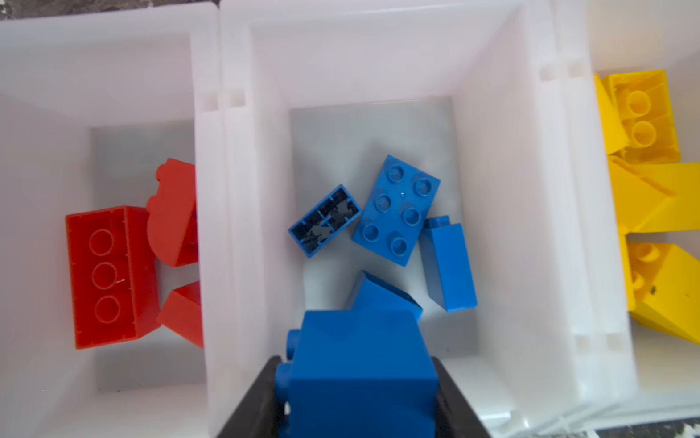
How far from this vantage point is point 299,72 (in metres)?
0.14

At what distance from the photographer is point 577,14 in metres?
0.10

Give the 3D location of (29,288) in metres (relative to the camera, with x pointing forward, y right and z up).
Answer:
(0.143, -0.149, -0.030)

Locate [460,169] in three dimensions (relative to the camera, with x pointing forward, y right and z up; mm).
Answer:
(178, 66, 28)

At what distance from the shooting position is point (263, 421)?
0.241 ft

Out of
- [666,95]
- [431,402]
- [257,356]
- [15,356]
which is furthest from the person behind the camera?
[666,95]

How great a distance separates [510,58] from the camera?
0.12 metres

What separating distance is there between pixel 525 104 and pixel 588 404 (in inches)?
3.88

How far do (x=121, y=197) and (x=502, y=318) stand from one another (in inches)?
8.65

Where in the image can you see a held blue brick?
[361, 398]

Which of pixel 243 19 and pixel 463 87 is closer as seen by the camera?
pixel 243 19

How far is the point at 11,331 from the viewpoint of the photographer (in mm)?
135

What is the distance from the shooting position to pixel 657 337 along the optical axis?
0.574 ft

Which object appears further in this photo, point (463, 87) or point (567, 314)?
point (463, 87)

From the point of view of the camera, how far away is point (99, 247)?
0.521 ft

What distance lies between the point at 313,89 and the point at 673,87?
20.2 centimetres

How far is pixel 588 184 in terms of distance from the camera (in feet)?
0.34

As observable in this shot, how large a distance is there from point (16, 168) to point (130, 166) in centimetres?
4.8
